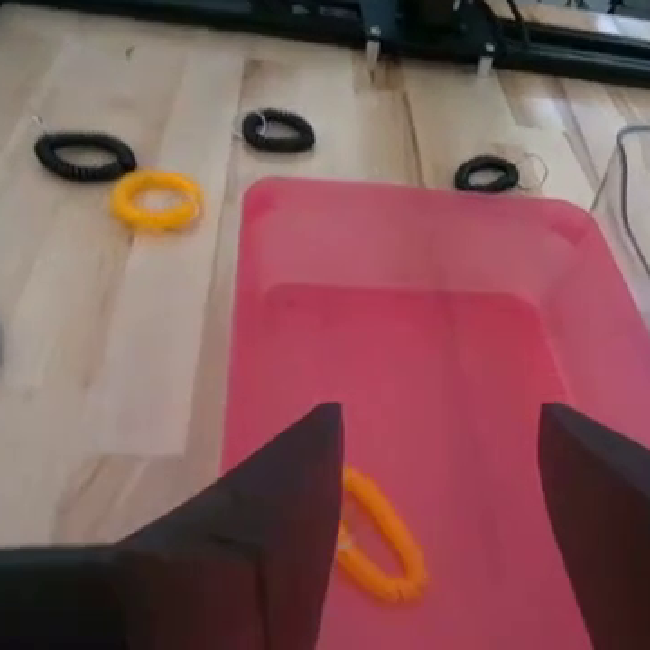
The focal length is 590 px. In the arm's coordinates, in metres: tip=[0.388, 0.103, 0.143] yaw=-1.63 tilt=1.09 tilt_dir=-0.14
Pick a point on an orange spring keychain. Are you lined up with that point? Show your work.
Orange spring keychain: pixel (398, 589)
Going straight down, the gripper lands at: (351, 642)
Gap right in the image ≈ 0.018 m
Gap up in the image ≈ 0.020 m
Image right, in the arm's axes = (cos(yaw), sin(yaw)) = (cos(-1.63), sin(-1.63)) = (-0.059, -0.998)
Image up, in the arm's axes = (-sin(yaw), cos(yaw)) = (0.998, -0.059)
Move = gap right × image right + gap up × image up = 0.018 × (-0.059, -0.998) + 0.020 × (0.998, -0.059) = (0.019, -0.019) m
Goal = tip + move = (0.388, 0.103) + (0.019, -0.019) = (0.407, 0.084) m
Distance to move = √(0.019² + (-0.019)²) = 0.027 m
Lined up (within 0.02 m)? 0.027 ≥ 0.02, so no
